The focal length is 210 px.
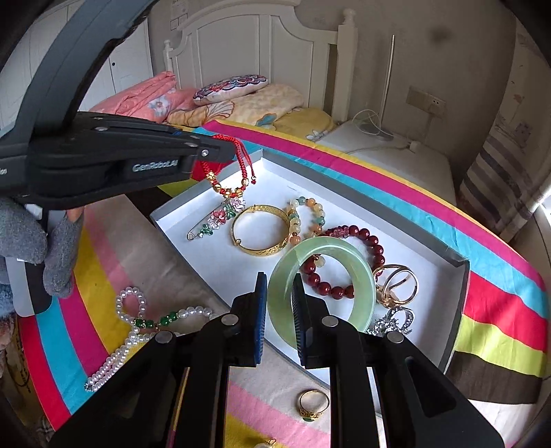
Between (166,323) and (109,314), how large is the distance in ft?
0.254

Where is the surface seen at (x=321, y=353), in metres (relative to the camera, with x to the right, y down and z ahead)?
(0.017, 0.048, 0.069)

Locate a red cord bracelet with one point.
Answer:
(238, 165)

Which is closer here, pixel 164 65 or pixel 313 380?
pixel 313 380

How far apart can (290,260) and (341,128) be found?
2.748 ft

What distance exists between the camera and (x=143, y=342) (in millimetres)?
137

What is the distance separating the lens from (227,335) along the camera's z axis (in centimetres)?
7.2

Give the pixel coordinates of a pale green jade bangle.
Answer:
(344, 248)

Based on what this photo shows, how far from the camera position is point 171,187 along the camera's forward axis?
0.277 metres

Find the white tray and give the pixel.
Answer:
[458,276]

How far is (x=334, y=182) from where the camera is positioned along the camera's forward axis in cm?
23.4

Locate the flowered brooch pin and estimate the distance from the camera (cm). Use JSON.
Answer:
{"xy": [217, 219], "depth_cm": 21.7}

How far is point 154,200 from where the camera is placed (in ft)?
0.854

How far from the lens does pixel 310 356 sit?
6.8 cm

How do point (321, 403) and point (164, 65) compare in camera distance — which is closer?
point (321, 403)

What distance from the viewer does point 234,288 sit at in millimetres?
177

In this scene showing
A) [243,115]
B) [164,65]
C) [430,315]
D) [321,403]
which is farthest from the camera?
[164,65]

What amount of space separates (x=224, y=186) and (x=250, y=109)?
0.669 metres

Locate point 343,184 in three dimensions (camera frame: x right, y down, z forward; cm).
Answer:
(7.5, -4.9, 22.7)

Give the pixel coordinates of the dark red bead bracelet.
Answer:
[365, 238]

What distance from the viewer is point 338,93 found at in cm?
82.5

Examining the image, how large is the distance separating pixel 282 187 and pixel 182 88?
1785 mm

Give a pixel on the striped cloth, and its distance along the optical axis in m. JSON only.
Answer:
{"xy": [448, 221], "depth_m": 0.234}
